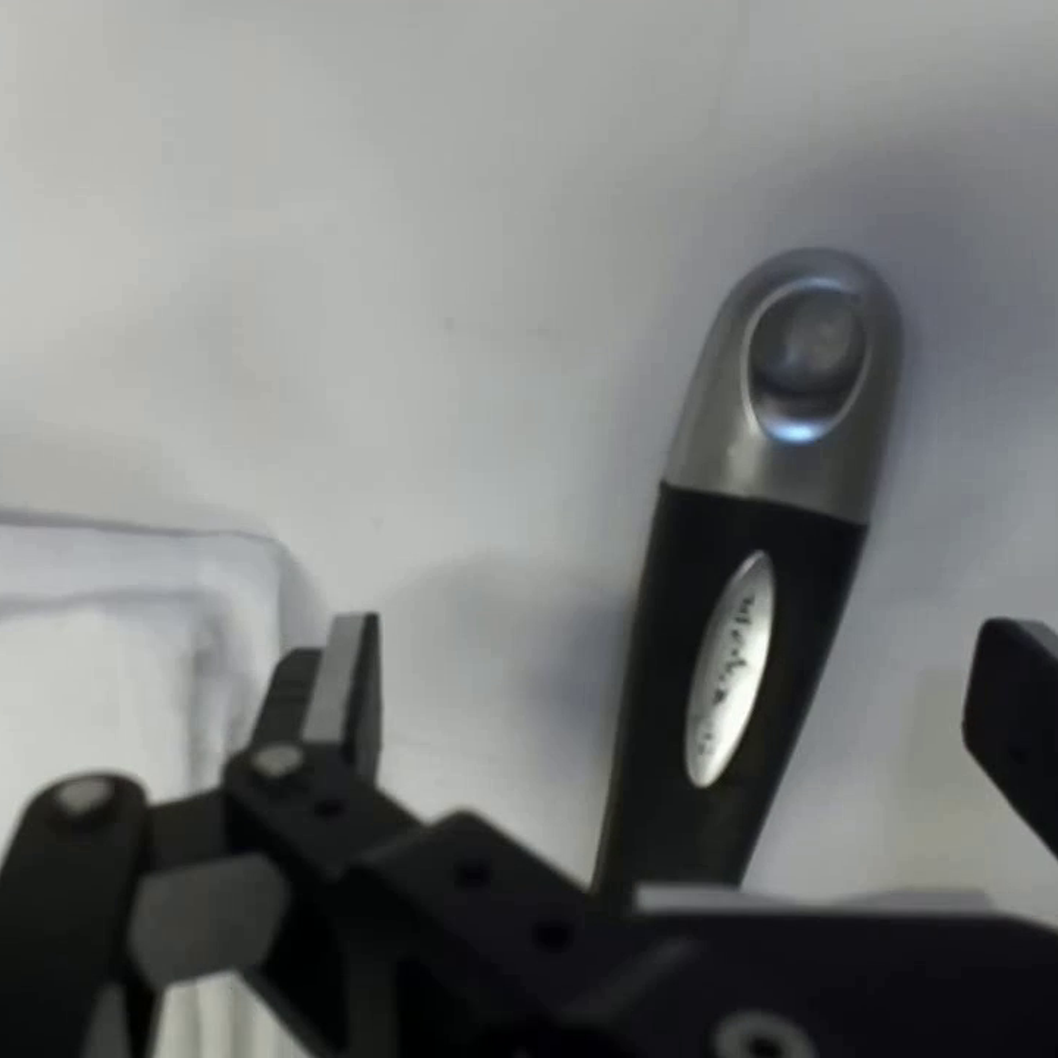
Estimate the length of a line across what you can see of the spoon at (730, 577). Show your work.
Real span ≈ 3.0 cm
Endpoints: (646, 559), (845, 603)
Span in the image = √((845 − 646)² + (603 − 559)²) = 204 px
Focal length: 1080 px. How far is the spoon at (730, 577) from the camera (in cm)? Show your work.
Distance from the camera = focal length × real span / span in the image = 1080 × 3.0 / 204 = 15.9 cm
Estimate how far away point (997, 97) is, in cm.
13.7
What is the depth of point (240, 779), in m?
0.11
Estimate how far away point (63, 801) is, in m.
0.10
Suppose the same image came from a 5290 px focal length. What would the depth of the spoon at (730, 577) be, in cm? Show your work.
Distance from the camera = focal length × real span / span in the image = 5290 × 3.0 / 204 = 77.8 cm
